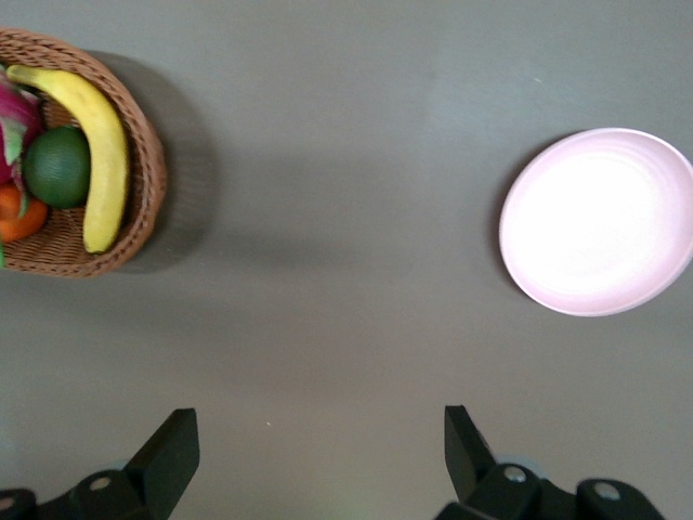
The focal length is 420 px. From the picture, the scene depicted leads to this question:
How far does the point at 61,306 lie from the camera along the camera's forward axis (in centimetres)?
55.4

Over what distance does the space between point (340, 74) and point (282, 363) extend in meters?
0.35

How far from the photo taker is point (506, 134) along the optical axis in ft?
1.43

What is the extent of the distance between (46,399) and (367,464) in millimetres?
472

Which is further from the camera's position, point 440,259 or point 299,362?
point 299,362

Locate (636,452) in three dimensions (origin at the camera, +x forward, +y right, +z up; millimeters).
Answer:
(527, 364, -242)

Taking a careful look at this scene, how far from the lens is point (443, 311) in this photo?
1.641 ft

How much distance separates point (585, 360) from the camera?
49.9cm

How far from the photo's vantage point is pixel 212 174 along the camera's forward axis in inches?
18.97

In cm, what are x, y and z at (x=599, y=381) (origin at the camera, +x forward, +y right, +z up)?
(50.5, 30.4, -14.6)

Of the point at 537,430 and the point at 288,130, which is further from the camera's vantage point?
the point at 537,430

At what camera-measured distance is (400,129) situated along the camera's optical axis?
0.45m

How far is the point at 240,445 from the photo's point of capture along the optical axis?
0.59 meters

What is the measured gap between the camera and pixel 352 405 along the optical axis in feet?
1.81

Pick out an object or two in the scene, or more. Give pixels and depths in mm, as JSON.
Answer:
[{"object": "pink plate", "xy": [598, 222], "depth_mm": 444}]

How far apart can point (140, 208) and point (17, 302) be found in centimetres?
27.1

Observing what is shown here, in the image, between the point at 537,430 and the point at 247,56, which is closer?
the point at 247,56

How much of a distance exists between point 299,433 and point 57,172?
426 mm
